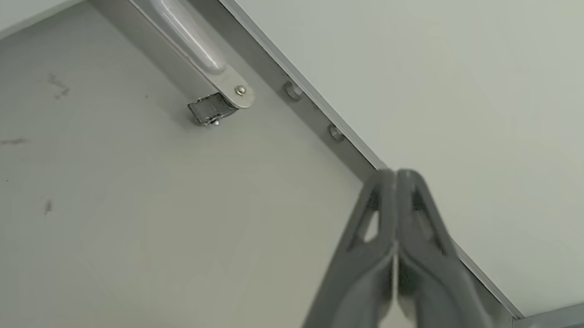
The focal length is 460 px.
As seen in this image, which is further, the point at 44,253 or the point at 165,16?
the point at 165,16

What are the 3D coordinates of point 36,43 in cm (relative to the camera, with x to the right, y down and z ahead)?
(-28.2, -13.7, 56.3)

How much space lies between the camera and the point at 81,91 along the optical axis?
0.57 meters

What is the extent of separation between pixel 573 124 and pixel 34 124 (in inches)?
26.11

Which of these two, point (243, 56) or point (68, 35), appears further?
point (243, 56)

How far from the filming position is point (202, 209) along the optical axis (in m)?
0.61

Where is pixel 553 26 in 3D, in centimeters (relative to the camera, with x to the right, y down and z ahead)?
(32.5, -17.4, 51.5)

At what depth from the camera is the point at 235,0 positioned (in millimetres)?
676

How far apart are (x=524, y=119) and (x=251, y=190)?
40.7cm

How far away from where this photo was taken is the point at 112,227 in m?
0.53

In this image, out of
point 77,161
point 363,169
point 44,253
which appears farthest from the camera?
point 363,169

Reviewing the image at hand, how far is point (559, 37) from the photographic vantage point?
0.52 m

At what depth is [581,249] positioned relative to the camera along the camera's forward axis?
27.90 inches

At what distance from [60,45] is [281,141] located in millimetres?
316

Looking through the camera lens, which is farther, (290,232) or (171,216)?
(290,232)

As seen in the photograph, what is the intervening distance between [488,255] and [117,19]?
2.333 feet

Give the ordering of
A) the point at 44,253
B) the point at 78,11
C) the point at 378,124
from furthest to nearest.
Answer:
the point at 378,124 > the point at 78,11 > the point at 44,253

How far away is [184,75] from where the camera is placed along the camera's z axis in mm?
670

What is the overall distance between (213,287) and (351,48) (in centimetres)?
36.9

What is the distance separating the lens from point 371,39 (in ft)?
2.06

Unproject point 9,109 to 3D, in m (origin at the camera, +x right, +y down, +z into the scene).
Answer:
(-0.284, -0.057, 0.517)

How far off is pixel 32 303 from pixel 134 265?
98 mm

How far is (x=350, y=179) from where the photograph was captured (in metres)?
0.82
